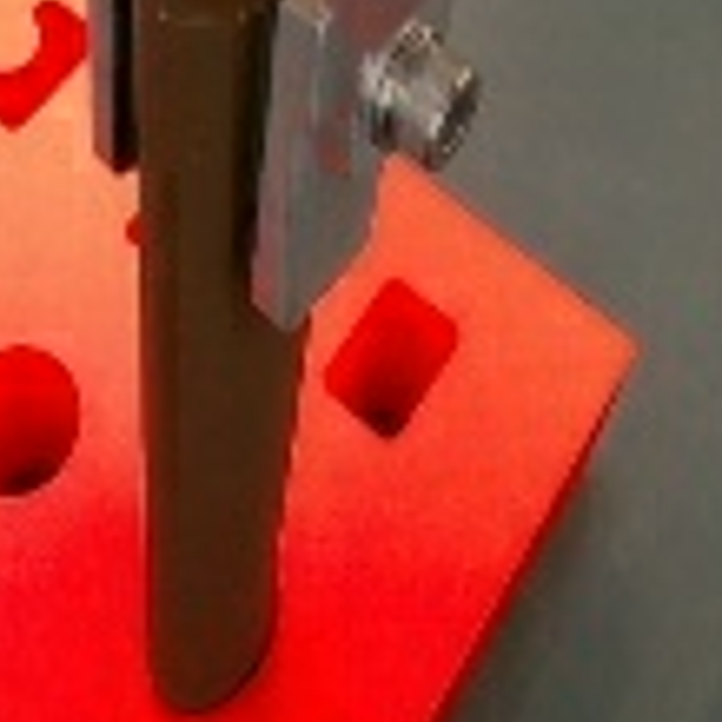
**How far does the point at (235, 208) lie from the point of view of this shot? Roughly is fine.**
133 millimetres

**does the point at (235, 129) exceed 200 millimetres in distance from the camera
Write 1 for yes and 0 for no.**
0

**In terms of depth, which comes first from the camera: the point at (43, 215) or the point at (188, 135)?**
The point at (188, 135)

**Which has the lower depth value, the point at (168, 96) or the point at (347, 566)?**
The point at (168, 96)

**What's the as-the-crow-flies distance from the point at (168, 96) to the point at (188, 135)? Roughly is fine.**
4 millimetres

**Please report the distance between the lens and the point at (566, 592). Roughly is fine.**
316 millimetres

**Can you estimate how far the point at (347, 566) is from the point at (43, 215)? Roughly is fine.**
118 millimetres

